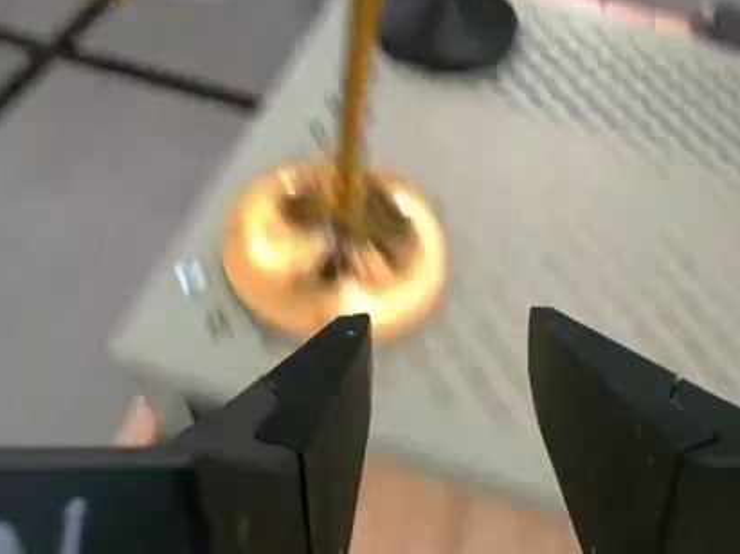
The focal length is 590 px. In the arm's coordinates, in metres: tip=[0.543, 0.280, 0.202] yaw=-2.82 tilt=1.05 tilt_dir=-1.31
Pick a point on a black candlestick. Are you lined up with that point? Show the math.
Black candlestick: at (451, 24)
Going straight down, the gripper lands at: (421, 437)
Offset right in the picture ≈ 0.014 m
Offset up in the picture ≈ 0.161 m
Picture right, in the arm's axes = (cos(yaw), sin(yaw)) = (cos(-2.82), sin(-2.82)) = (-0.949, -0.316)
Picture up, in the arm's axes = (-sin(yaw), cos(yaw)) = (0.316, -0.949)
Move = offset right · picture right + offset up · picture up = 0.014 · (-0.949, -0.316) + 0.161 · (0.316, -0.949) = (0.038, -0.157) m
Goal = tip + move = (0.543, 0.280) + (0.038, -0.157) = (0.581, 0.123) m
Length of the move = √(0.038² + (-0.157)²) = 0.162 m
Lined up (within 0.02 m)? 0.162 ≥ 0.02, so no
